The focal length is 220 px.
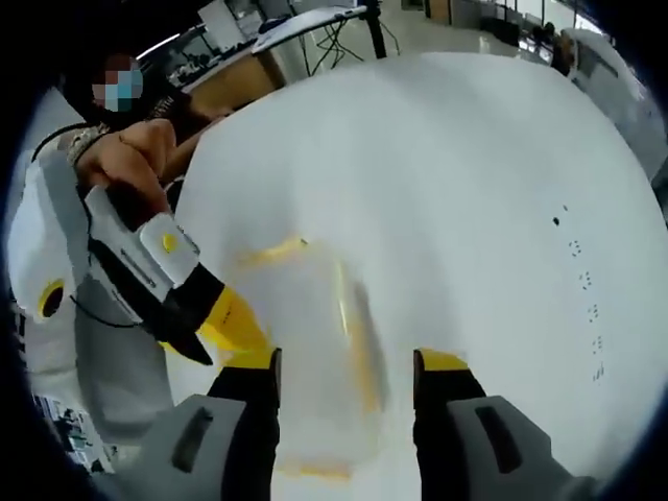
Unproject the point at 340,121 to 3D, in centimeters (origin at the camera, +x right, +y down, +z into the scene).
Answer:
(-0.2, -20.5, 30.0)

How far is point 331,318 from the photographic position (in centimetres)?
20.6

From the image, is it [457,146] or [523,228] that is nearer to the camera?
[523,228]

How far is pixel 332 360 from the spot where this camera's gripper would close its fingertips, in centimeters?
8.2

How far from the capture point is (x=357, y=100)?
314mm

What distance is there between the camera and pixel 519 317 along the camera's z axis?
15.7 cm

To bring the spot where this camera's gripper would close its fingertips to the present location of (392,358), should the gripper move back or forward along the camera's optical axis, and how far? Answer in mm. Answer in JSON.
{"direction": "forward", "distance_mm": 52}

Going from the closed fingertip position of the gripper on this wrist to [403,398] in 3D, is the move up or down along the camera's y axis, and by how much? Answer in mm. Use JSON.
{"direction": "down", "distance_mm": 76}

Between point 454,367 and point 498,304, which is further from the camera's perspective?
point 498,304

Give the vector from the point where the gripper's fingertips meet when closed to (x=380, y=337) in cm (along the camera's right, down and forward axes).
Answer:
(2.4, 2.1, 6.2)

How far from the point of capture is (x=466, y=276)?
0.611 feet

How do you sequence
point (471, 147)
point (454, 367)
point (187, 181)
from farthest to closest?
point (187, 181) > point (471, 147) > point (454, 367)

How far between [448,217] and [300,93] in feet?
1.311

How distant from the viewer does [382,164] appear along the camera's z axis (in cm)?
25.1

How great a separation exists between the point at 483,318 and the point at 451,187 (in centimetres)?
14.5

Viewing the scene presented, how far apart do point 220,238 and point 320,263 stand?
16.3 centimetres

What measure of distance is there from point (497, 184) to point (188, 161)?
0.802 meters

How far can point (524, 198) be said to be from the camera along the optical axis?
0.624ft

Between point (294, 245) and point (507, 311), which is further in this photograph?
point (294, 245)

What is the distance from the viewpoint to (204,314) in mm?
85

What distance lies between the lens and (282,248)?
0.808ft

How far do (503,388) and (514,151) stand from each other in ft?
0.957

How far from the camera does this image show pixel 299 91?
0.380 metres

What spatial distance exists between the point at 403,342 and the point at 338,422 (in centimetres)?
10.2

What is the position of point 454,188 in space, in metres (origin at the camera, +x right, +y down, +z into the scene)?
(0.126, -0.073, 0.218)

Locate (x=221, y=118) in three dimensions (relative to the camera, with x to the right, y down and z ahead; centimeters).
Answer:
(-42.0, -47.2, 58.0)

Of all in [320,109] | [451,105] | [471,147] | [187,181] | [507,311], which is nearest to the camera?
[507,311]
